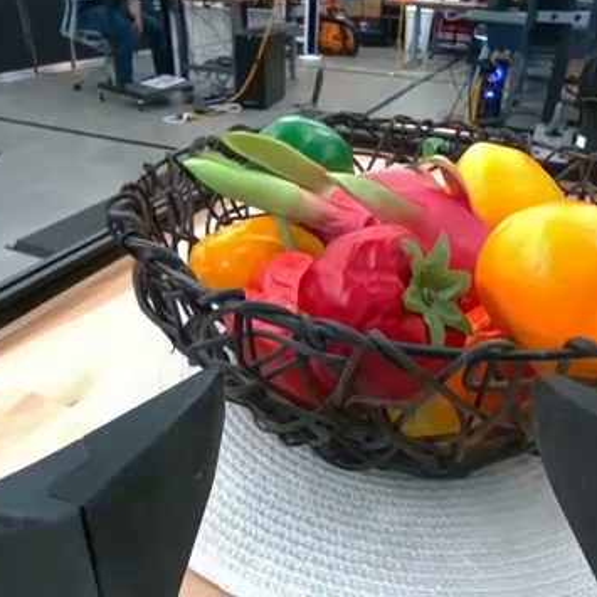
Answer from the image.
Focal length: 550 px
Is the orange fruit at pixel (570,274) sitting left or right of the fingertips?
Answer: right
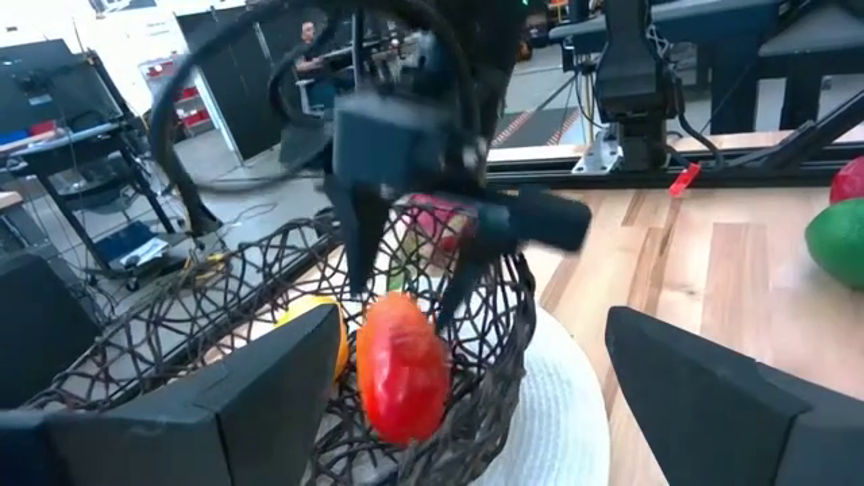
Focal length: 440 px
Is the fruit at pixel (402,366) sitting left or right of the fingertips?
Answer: left
